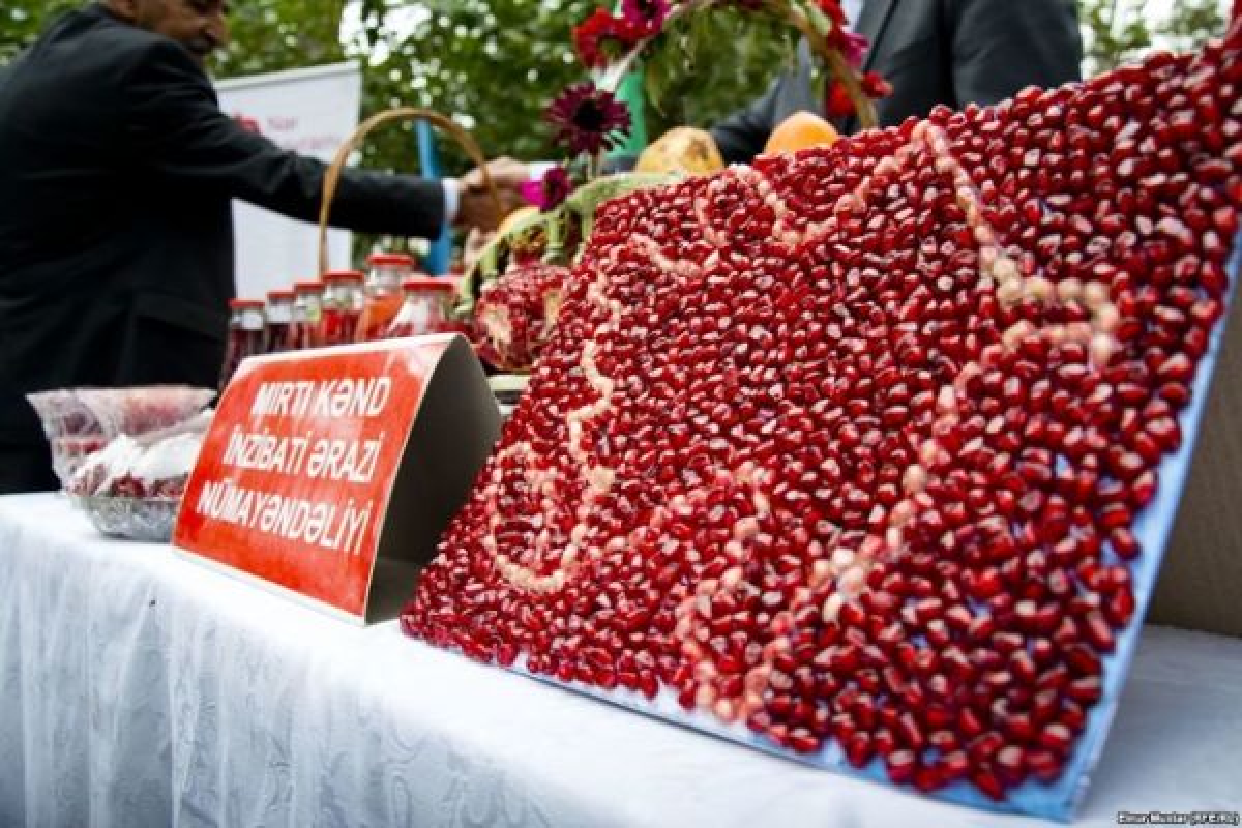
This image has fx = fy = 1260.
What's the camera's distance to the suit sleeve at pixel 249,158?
2.06 meters
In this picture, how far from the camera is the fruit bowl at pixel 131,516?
1.31 meters
